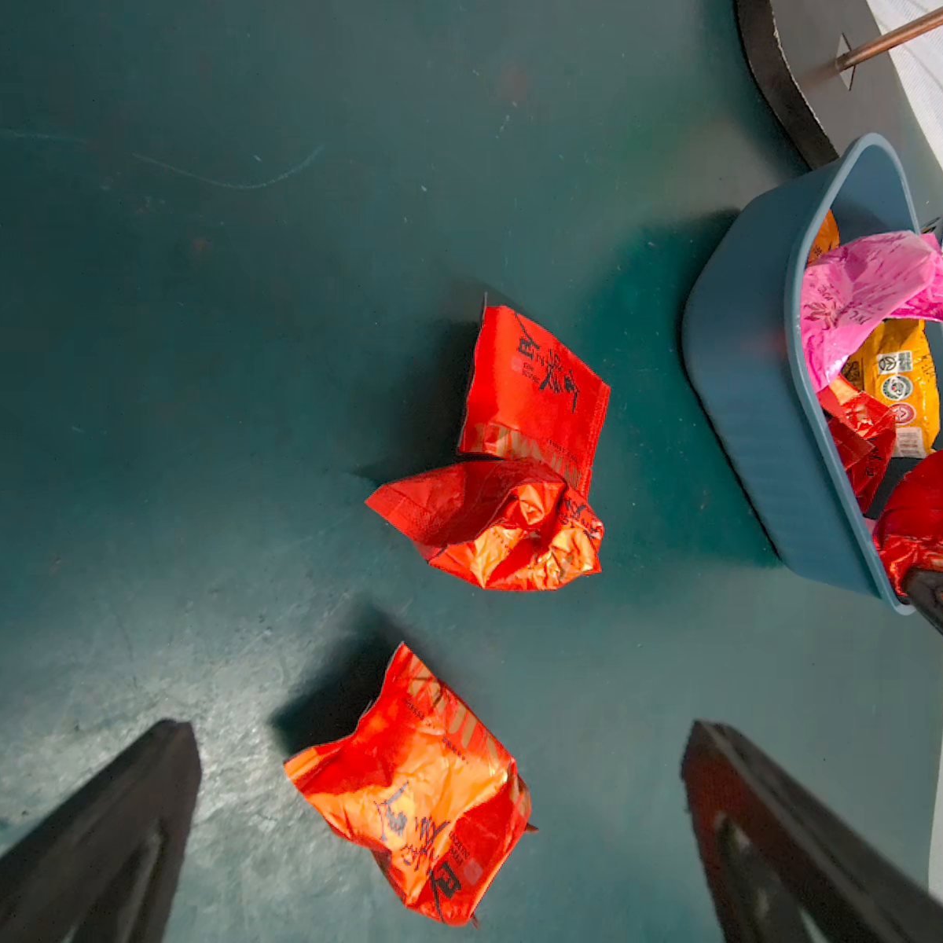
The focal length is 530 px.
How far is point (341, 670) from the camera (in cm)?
19.0
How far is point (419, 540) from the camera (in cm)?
17.7
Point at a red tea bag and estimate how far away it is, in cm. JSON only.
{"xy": [930, 532], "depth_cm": 28.5}
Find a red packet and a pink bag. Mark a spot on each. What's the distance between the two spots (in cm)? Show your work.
Red packet: pixel (416, 790), depth ≈ 17.3 cm
Pink bag: pixel (888, 277), depth ≈ 25.2 cm
Offset in the image plane ≈ 28.8 cm
Depth offset = 25.2 - 17.3 = 7.9 cm
Total distance = sqrt(offset in the image plane^2 + depth offset^2) = sqrt(28.8^2 + 7.9^2) = 29.9 cm
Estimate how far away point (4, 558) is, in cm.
13.8
